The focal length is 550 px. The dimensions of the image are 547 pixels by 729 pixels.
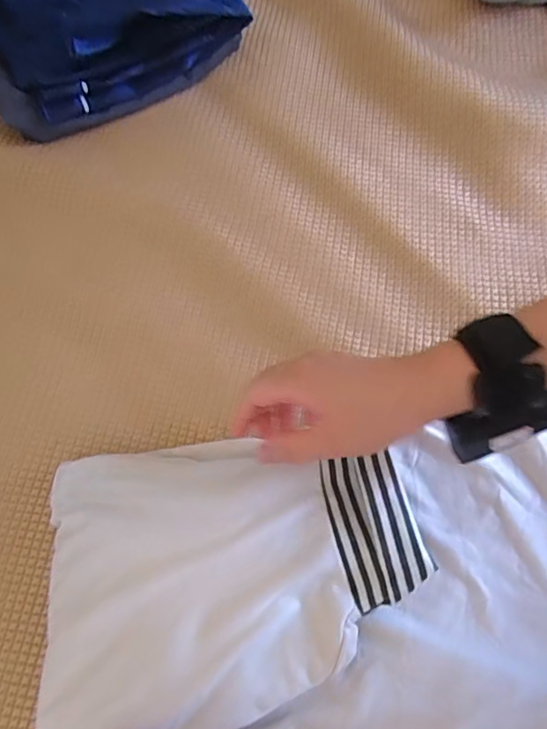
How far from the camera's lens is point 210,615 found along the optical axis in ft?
1.097

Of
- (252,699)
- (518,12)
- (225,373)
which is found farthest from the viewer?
(518,12)

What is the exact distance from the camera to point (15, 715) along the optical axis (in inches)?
13.87

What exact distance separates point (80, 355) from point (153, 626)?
0.733ft

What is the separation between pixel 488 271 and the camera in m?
0.473

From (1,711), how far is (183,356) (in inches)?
11.01

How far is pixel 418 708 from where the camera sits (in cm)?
33.7

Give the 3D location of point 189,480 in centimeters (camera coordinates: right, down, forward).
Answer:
(-5.8, 8.2, 37.7)

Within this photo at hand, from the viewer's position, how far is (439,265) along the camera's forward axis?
476mm

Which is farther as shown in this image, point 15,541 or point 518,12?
point 518,12

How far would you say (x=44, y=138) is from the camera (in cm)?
52.8

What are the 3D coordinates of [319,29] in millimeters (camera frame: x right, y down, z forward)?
(46, -340, 571)

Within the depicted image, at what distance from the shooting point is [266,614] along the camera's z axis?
33.9 cm

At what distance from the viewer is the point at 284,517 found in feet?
1.185

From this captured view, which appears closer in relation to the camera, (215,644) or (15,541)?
(215,644)

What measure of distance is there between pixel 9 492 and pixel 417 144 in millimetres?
466

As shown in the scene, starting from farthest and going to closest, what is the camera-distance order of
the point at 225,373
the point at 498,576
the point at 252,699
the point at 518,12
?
the point at 518,12
the point at 225,373
the point at 498,576
the point at 252,699

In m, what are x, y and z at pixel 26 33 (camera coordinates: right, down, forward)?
(-0.232, -0.310, 0.524)

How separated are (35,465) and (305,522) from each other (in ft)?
0.709

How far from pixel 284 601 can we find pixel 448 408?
0.534 feet

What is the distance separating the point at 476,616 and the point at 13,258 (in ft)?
1.535

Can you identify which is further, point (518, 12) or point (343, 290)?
point (518, 12)

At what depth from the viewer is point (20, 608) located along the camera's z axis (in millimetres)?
380
